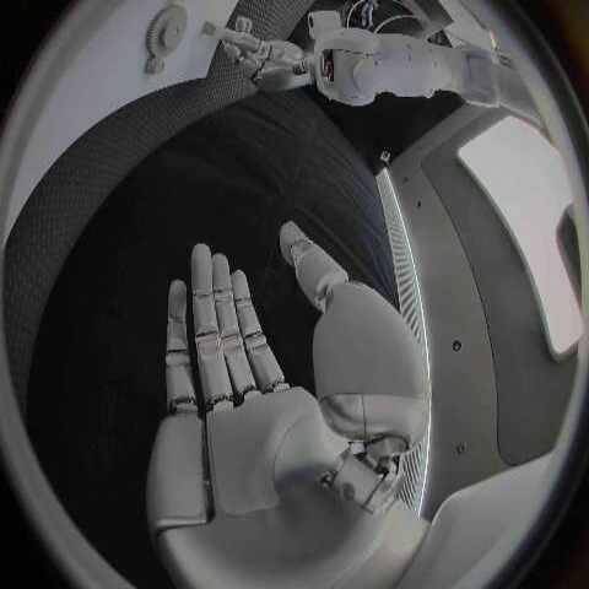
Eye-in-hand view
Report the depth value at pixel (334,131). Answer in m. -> ~1.56 meters.
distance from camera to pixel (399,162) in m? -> ~1.79 meters.
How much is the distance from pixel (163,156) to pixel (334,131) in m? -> ~1.87 meters.
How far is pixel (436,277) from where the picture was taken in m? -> ~1.13 meters.
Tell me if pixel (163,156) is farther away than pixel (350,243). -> No.
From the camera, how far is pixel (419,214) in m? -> ~1.42 meters.
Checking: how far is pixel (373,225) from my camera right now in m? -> ~1.47 meters.
